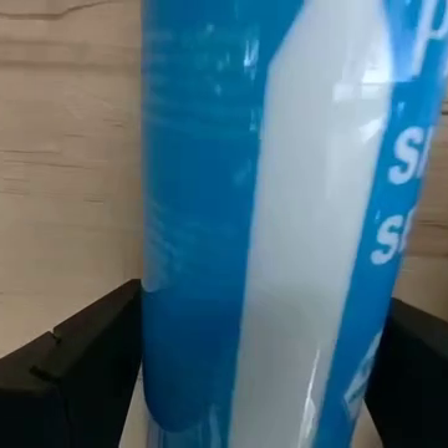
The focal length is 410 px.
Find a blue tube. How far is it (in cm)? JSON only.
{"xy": [265, 187], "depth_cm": 6.1}
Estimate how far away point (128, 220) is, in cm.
9.6
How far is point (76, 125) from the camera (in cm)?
8.8
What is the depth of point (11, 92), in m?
0.085
